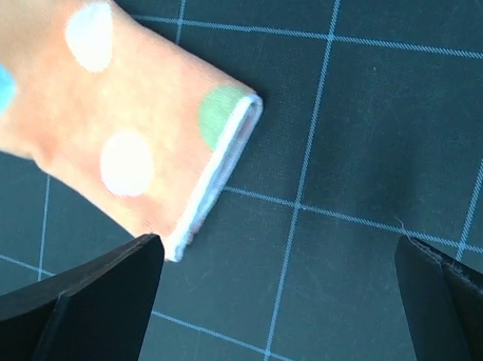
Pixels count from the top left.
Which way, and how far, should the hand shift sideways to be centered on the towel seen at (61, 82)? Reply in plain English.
Seen from the wrist camera, the towel seen at (61, 82) is offset from the fingertips by 6.3 inches to the left.
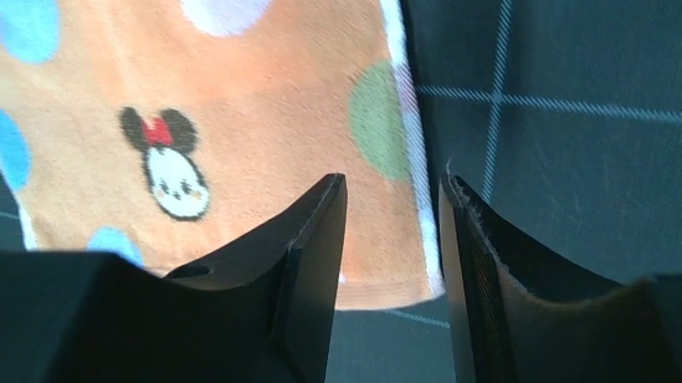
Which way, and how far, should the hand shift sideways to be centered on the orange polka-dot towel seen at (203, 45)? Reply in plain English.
Seen from the wrist camera, the orange polka-dot towel seen at (203, 45) is offset from the fingertips by 3.1 inches to the left.
